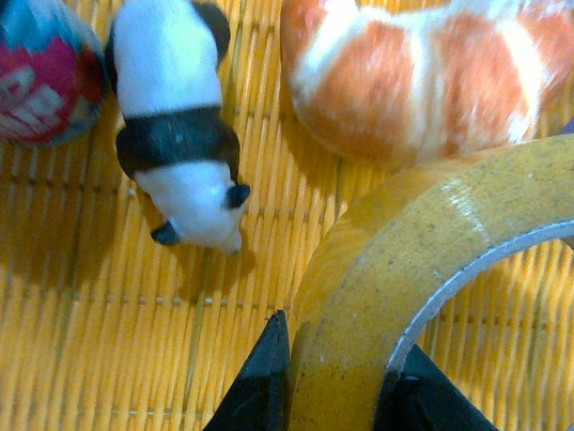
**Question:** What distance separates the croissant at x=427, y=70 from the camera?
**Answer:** About 123 millimetres.

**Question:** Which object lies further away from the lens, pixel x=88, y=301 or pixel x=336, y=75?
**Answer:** Pixel x=88, y=301 lies farther out.

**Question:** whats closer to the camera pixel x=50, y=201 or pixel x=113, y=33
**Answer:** Pixel x=113, y=33 sits closer.

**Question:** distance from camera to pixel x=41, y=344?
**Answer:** 144 millimetres, roughly.

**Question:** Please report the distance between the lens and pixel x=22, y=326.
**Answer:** Maybe 144 millimetres.

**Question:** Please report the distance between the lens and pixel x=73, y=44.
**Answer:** Approximately 121 millimetres.

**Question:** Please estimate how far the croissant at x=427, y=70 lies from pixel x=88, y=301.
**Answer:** ~134 millimetres

